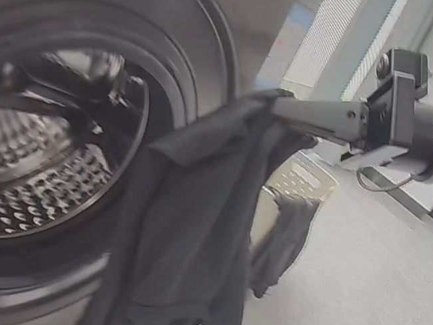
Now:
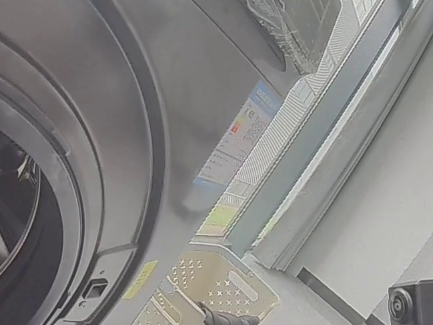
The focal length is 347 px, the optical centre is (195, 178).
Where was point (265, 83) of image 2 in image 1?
[299, 5]
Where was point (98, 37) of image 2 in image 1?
[187, 1]
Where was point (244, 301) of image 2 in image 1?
[308, 188]
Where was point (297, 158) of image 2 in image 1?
[351, 55]
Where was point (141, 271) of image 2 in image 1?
hidden
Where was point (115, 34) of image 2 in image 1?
out of view
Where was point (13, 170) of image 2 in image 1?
[106, 96]
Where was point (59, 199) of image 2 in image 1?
[171, 103]
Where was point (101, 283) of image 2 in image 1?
hidden
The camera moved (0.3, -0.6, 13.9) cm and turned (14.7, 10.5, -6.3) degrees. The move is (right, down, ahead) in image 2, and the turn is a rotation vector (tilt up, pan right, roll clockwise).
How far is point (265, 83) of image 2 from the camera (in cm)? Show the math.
Match in image 1: (299, 5)
Lens distortion: too large to triangulate
Depth ≈ 30.7 cm
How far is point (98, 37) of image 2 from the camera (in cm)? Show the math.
Match in image 1: (187, 1)
Lens distortion: too large to triangulate
Depth ≈ 17.8 cm
